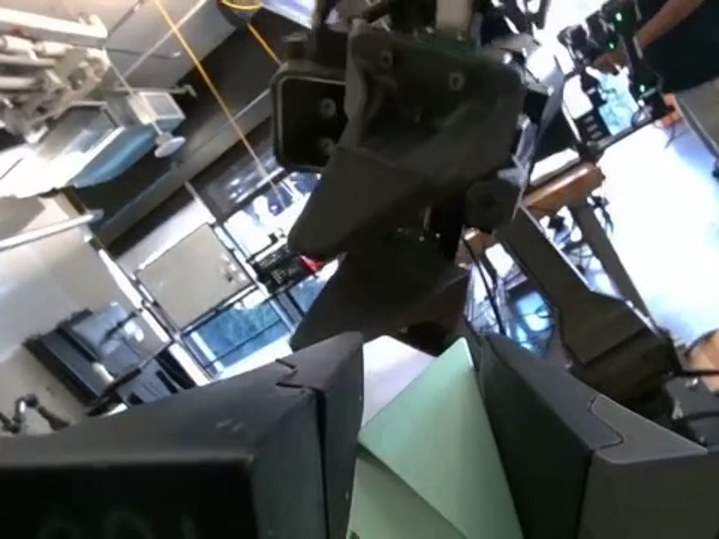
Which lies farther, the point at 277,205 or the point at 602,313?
the point at 277,205

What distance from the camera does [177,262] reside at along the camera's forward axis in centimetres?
463.9

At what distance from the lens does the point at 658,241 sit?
100.87 inches

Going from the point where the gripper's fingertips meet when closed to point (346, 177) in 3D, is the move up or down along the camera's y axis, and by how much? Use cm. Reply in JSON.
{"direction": "up", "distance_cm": 4.6}

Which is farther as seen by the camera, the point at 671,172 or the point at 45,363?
the point at 45,363

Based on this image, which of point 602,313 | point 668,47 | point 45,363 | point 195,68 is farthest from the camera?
point 195,68

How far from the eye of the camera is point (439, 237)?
203 mm

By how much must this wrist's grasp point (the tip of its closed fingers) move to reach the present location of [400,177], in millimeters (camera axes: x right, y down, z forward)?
(-2, -46, 28)

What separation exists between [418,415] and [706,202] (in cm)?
317.7

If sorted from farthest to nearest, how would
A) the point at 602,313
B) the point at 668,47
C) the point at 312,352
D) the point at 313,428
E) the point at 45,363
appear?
the point at 45,363, the point at 668,47, the point at 602,313, the point at 312,352, the point at 313,428

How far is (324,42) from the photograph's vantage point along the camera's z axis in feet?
0.685

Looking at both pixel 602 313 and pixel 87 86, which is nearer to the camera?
pixel 602 313

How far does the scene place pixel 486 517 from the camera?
80 millimetres

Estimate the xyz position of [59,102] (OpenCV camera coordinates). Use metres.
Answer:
(-2.189, -1.219, 3.600)

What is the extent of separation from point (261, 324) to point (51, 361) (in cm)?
170.7

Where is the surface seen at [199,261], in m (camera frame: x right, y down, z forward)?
(-1.491, -0.077, 4.600)

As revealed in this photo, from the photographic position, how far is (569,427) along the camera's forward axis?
6.5 cm

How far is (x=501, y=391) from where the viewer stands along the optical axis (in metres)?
0.090

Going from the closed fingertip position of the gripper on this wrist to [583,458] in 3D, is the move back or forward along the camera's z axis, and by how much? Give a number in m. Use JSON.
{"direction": "back", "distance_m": 0.048}

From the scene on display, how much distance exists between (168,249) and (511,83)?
4.856 meters

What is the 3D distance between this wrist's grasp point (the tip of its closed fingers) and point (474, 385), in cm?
1.4

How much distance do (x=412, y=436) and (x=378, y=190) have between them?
70mm

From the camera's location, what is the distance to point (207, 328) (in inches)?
188.01

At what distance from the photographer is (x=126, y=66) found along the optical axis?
4.046 m

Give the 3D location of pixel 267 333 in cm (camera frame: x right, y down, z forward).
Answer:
(-88.2, 61.3, 469.9)

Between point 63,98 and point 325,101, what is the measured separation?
4.161m

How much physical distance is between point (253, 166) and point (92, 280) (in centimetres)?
189.6
